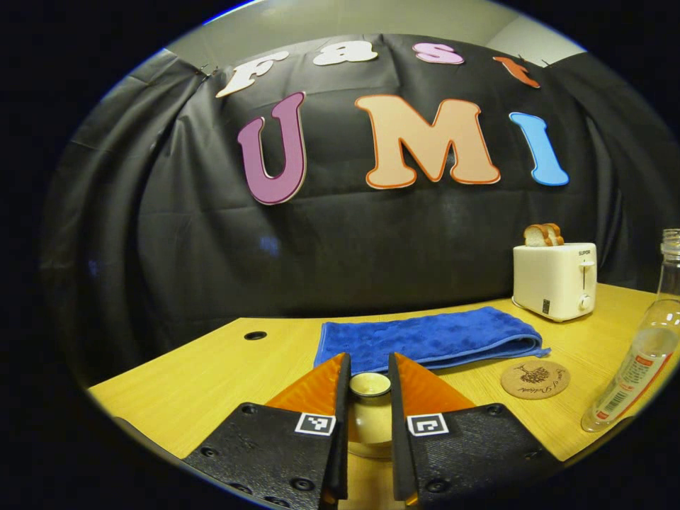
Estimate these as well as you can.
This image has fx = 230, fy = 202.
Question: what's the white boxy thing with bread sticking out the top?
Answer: It's a toaster.

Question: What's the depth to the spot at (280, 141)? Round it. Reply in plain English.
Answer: About 51 centimeters from the camera.

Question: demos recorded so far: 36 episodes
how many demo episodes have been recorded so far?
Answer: 36 episodes have been recorded so far.

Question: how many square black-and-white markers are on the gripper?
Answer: There are two markers on the gripper.

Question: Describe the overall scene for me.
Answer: A gripper with black and orange fingers is over a light wooden table, with a small container between its jaws. On the table are a blue cloth, a white appliance, a round coaster and a clear bottle. Behind it, colorful letters are fixed to a black curtain.

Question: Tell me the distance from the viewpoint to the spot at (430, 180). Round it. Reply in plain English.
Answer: 48 centimeters, roughly.

